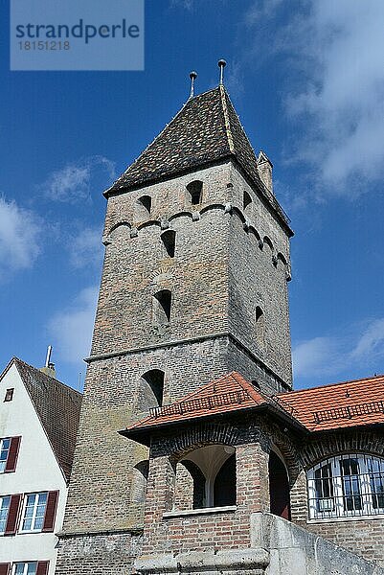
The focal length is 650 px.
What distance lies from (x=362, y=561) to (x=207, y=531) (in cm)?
284

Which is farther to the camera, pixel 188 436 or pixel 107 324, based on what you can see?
pixel 107 324

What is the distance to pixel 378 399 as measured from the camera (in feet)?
48.9

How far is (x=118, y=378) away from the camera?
65.5 ft

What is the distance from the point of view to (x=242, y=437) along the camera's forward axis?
12.8 metres

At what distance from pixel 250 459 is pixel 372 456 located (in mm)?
3011

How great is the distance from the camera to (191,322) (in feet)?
65.1

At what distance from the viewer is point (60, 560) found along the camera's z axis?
693 inches

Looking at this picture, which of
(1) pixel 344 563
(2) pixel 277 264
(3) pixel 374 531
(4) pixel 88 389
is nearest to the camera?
(1) pixel 344 563

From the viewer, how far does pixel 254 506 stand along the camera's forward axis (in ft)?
39.0

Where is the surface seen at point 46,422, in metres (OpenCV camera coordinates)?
(-5.18, 4.79, 22.97)

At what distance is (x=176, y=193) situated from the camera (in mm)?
23266

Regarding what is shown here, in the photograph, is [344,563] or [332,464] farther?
[332,464]

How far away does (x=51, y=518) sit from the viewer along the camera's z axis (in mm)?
20266

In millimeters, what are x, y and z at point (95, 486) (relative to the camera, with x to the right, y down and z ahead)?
(-2742, 5633, 18297)

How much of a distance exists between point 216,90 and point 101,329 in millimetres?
13829

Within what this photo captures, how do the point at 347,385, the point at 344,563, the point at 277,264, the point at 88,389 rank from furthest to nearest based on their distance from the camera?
1. the point at 277,264
2. the point at 88,389
3. the point at 347,385
4. the point at 344,563

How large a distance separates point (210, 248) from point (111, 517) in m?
8.75

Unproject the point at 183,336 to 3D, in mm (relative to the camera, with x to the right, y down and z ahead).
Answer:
(-262, 1501, 19641)

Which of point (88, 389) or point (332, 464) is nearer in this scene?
point (332, 464)

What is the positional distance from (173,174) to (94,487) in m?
11.4

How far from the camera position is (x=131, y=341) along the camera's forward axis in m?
20.6

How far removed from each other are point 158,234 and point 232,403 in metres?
10.3
